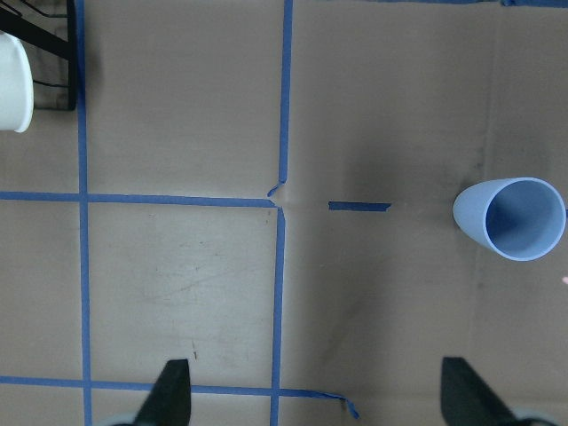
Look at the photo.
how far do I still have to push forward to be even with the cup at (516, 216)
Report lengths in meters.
0.297
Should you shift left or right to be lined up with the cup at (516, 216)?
right
